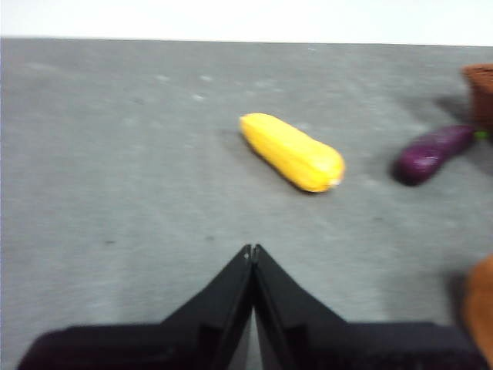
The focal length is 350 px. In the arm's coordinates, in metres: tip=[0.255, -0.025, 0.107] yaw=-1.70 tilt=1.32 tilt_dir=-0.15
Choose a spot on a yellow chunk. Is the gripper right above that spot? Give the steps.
Yellow chunk: at (312, 165)
Where the gripper would land: below the picture
Offset right in the picture ~ 0.057 m
Offset up in the picture ~ 0.163 m
Picture right, in the arm's axes = (cos(yaw), sin(yaw)) = (cos(-1.70), sin(-1.70)) = (-0.129, -0.992)
Picture up, in the arm's axes = (-sin(yaw), cos(yaw)) = (0.992, -0.129)
Move = offset right * picture right + offset up * picture up = 0.057 * (-0.129, -0.992) + 0.163 * (0.992, -0.129) = (0.154, -0.078) m
New position = tip + move = (0.255, -0.025) + (0.154, -0.078) = (0.409, -0.103) m
Length of the move = sqrt(0.154**2 + (-0.078)**2) = 0.173 m
Lined up (within 0.02 m)? 0.173 >= 0.02, so no
